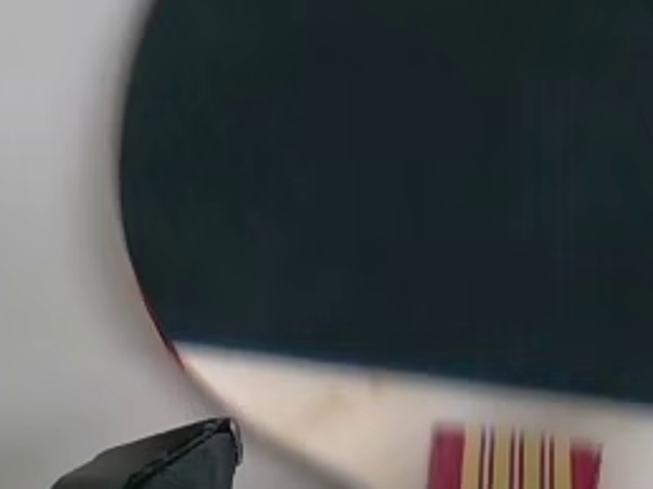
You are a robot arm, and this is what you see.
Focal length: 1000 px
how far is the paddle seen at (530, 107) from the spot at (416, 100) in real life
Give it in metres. Roughly 0.020 m in a straight line.
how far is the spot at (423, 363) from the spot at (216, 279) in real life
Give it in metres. Roughly 0.036 m in a straight line.
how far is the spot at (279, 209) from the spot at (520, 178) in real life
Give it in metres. Roughly 0.041 m in a straight line.
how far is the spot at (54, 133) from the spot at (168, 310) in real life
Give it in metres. Roughly 0.044 m in a straight line.
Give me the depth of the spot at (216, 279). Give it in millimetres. I'd say 165 mm.
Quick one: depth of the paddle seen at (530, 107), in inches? It's about 7.0 in away.
